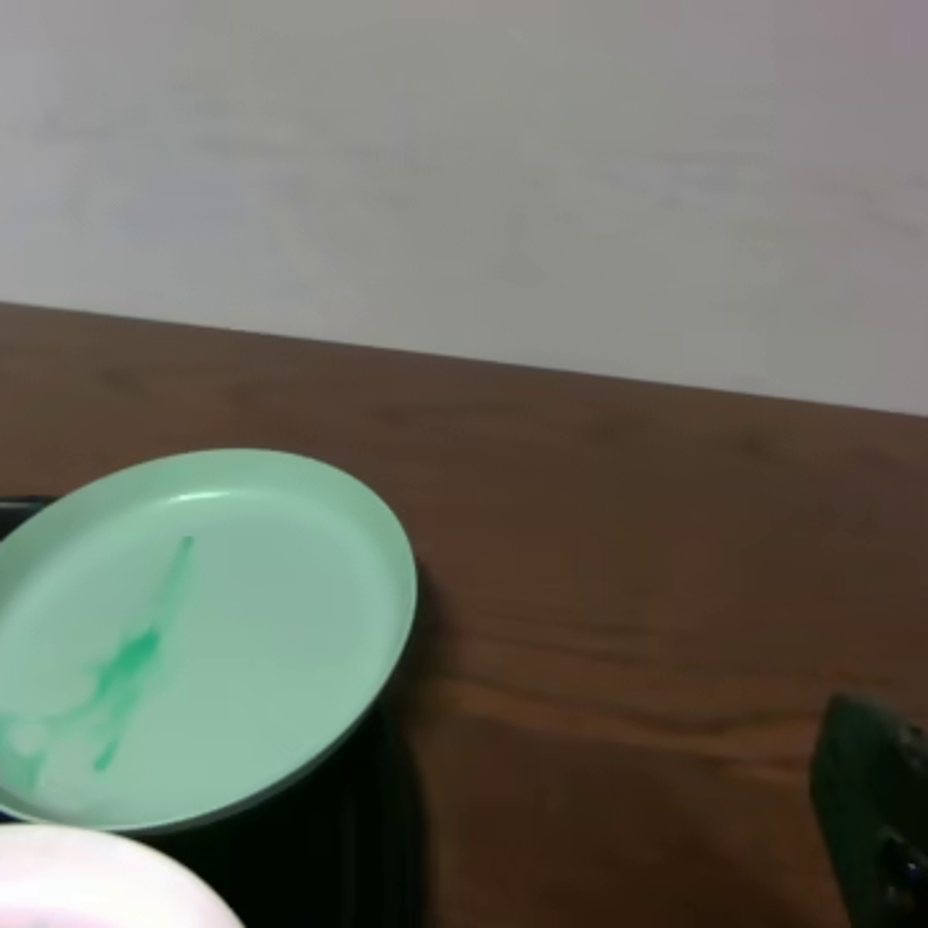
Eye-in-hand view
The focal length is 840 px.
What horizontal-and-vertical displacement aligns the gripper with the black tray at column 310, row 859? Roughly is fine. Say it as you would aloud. two centimetres left and fifteen centimetres down
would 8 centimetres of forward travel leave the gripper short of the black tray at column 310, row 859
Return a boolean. true
